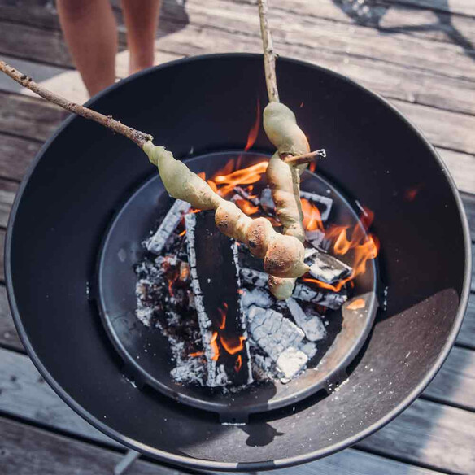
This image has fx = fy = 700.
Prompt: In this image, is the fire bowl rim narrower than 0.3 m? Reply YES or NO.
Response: NO

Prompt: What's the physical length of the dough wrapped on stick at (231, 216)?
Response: about 0.233 m

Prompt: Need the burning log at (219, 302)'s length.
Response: about 0.247 m

